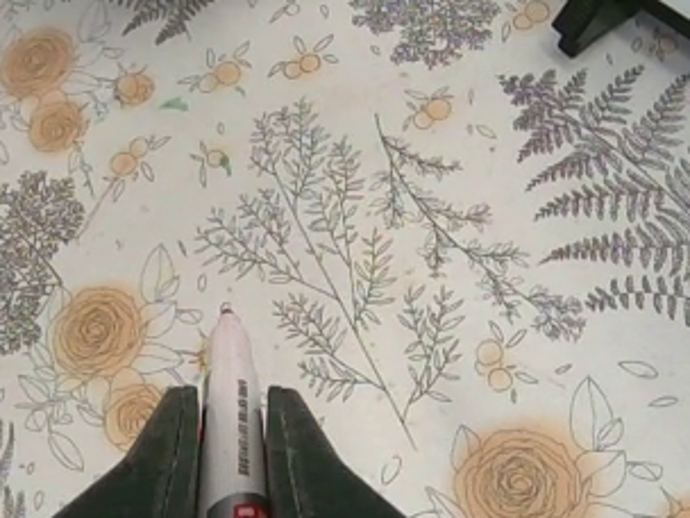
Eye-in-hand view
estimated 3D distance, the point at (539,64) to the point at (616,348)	12.1 centimetres
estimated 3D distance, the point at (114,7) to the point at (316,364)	20.8 centimetres
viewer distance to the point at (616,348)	31.8 centimetres
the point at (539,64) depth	37.0 centimetres
